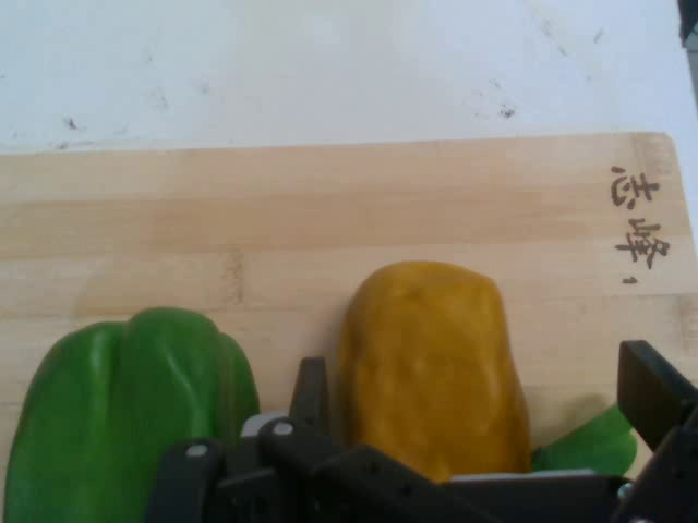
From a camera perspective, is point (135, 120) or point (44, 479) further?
point (135, 120)

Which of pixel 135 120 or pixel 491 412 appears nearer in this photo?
pixel 491 412

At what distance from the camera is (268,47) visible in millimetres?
302

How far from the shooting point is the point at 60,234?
0.838ft

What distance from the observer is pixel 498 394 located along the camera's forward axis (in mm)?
197

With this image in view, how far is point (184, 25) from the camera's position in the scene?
30.5 cm

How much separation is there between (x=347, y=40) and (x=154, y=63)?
8.8 cm

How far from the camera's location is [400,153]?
0.27 meters

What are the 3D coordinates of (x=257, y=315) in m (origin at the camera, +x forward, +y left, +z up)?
(0.245, 0.034, -0.020)

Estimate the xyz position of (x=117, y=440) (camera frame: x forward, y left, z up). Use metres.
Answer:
(0.172, 0.060, -0.047)

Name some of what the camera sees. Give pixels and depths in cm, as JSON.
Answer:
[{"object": "green pepper", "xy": [127, 418], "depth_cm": 17.4}]

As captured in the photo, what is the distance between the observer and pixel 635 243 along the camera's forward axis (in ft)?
0.83

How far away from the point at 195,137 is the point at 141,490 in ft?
0.53

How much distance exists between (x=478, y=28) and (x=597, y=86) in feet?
0.20

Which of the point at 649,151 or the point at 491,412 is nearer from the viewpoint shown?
the point at 491,412

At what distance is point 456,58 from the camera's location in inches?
11.85

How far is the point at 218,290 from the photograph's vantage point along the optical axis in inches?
9.77

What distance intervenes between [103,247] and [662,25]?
262mm
